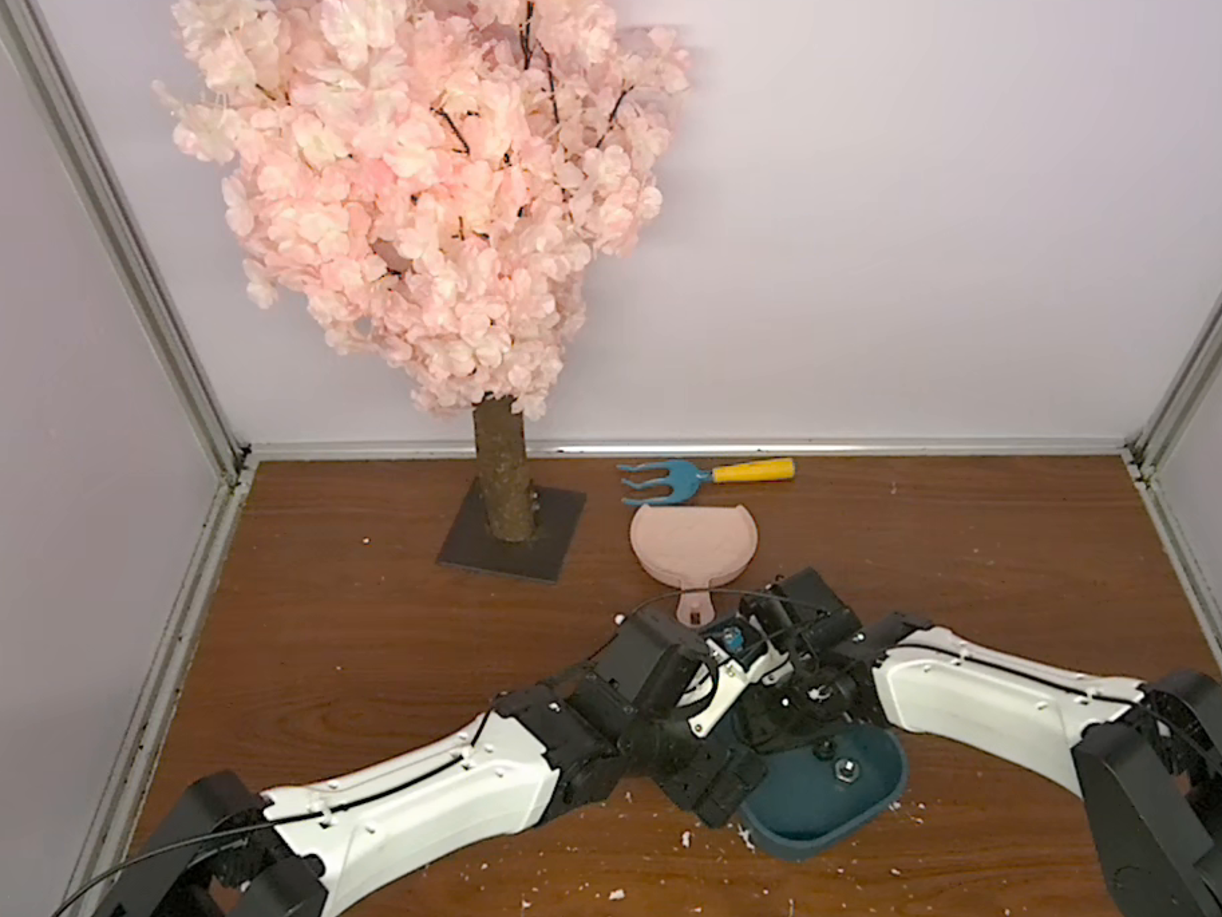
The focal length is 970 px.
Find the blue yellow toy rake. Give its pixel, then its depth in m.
(675, 483), 1.193 m
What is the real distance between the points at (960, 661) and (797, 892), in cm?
35.4
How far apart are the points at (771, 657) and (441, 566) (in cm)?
48.7
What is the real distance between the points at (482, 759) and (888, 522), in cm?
72.8
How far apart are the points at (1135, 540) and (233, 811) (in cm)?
105.7
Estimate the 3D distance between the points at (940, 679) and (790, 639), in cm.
14.4
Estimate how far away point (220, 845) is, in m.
0.476
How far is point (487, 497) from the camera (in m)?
1.093
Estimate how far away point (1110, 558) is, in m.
1.126
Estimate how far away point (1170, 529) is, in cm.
121.3
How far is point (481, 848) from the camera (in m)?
0.581
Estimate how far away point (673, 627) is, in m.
0.708
